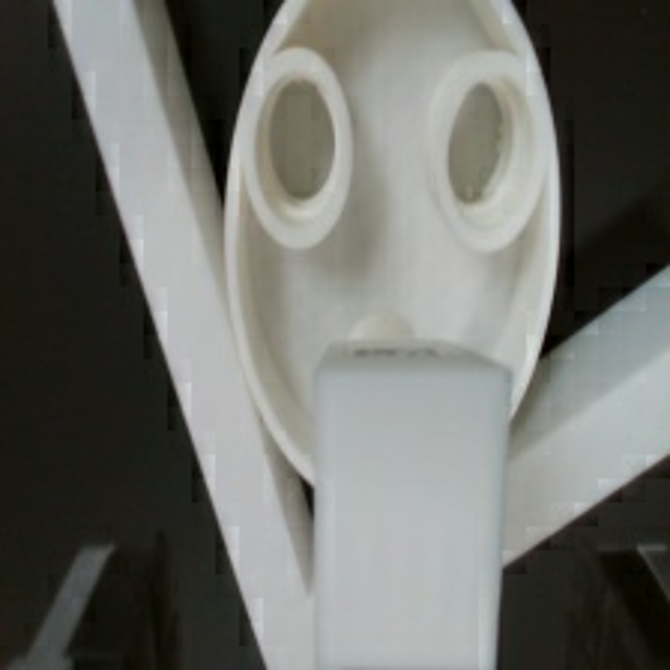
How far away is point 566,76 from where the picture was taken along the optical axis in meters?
0.166

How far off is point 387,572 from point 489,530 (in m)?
0.020

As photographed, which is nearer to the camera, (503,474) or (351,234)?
(503,474)

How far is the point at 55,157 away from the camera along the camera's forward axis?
0.547 feet

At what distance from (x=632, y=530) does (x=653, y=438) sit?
0.052 m

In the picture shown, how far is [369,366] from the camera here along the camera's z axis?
87 mm

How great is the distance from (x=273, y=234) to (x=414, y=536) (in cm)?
7.5

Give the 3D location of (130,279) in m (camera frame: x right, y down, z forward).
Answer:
(-0.077, -0.010, 0.174)

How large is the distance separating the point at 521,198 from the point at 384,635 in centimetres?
8.9

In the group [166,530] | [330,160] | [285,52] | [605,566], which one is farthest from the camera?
[166,530]

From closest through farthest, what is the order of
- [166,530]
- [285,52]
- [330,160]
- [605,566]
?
[605,566] < [285,52] < [330,160] < [166,530]

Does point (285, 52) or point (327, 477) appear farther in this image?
point (285, 52)

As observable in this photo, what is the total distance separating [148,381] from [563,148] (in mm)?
161

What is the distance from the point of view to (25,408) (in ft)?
0.596

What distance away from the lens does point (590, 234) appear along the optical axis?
0.573ft

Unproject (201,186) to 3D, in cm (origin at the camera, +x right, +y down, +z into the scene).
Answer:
(-4.5, -2.6, 15.3)

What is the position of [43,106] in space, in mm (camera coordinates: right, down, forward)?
(-103, -44, 164)

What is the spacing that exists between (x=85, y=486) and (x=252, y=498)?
0.077 m

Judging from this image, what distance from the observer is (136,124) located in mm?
137

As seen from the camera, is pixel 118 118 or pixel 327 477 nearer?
pixel 327 477

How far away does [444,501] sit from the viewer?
0.090 m

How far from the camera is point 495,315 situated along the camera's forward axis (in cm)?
16.9

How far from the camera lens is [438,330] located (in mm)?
172
